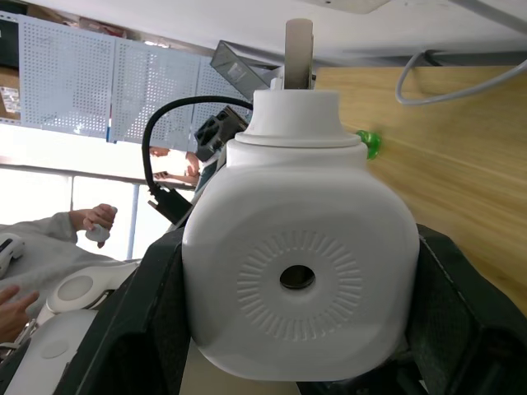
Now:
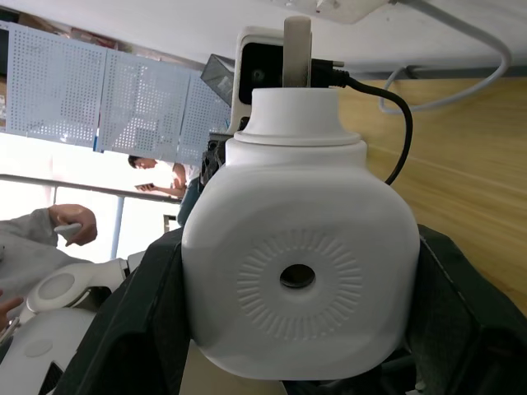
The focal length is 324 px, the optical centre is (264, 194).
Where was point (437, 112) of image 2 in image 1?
[459, 102]
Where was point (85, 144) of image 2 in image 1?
[98, 135]
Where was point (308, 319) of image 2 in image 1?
moved
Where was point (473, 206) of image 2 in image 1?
[497, 204]
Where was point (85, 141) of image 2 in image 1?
[98, 132]
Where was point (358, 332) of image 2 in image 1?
moved
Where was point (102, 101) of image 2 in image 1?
[113, 91]
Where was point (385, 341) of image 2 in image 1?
on the gripper
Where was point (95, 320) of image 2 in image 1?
on the gripper
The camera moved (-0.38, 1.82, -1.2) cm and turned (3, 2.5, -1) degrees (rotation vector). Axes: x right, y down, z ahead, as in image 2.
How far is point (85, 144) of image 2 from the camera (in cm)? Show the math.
In image 1: (98, 135)
Lens distortion: small
Corrected for the turn = (98, 135) rotated by (-3, -2.5, 1) degrees = (82, 148)
Parallax in y = 148 - 144 = 4 px, too small to triangulate
Estimated depth ≈ 133.0 cm
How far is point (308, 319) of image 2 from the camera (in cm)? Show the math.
In image 1: it moved, so can't triangulate
Estimated depth ≈ 7.9 cm
